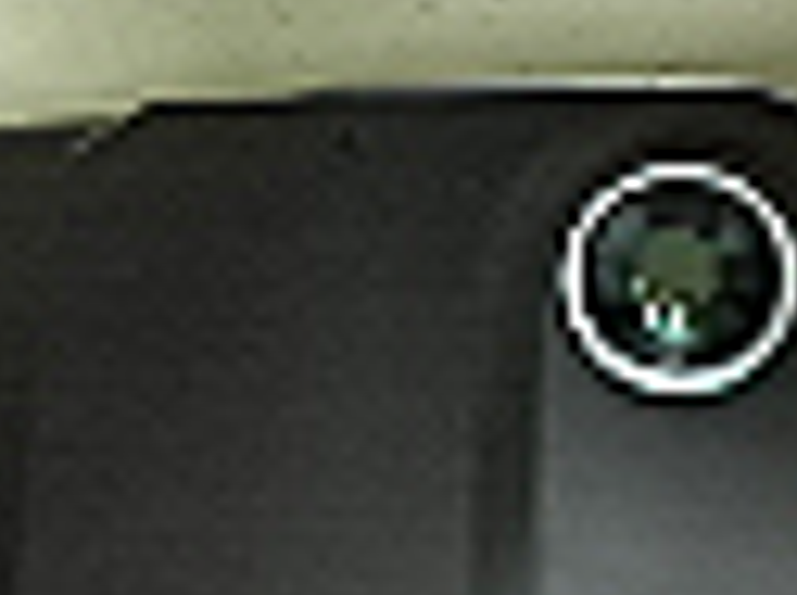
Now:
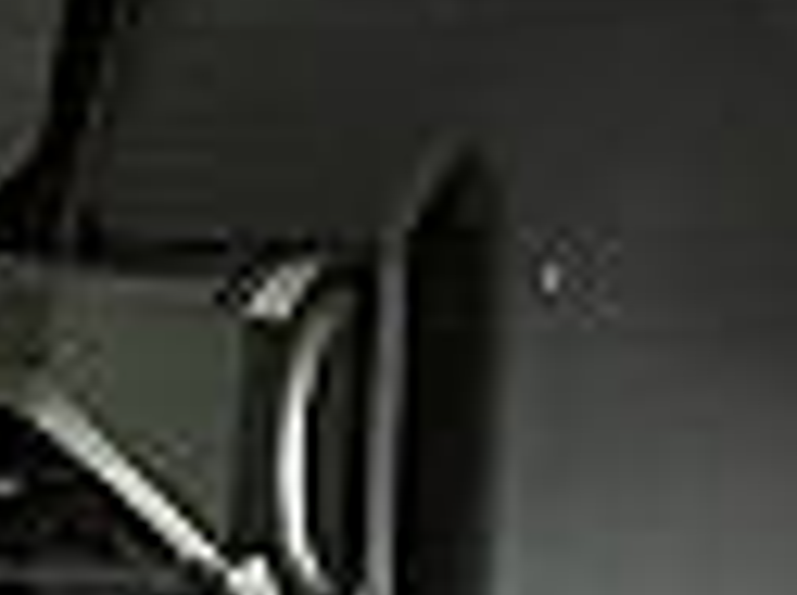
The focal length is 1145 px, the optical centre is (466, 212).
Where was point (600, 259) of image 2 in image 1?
out of view
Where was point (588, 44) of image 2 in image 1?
out of view
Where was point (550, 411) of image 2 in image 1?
out of view
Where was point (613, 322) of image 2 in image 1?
out of view
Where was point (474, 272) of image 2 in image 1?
out of view
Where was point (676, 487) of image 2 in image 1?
out of view
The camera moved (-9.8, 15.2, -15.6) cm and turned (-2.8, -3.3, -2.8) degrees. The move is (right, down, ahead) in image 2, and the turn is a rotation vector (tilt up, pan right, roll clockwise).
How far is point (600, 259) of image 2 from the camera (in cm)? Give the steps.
Same point in image 1: out of view, so can't triangulate
Depth by eye ~ 41.4 cm
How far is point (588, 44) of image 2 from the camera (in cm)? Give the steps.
Same point in image 1: out of view, so can't triangulate
Depth by eye ~ 43.5 cm
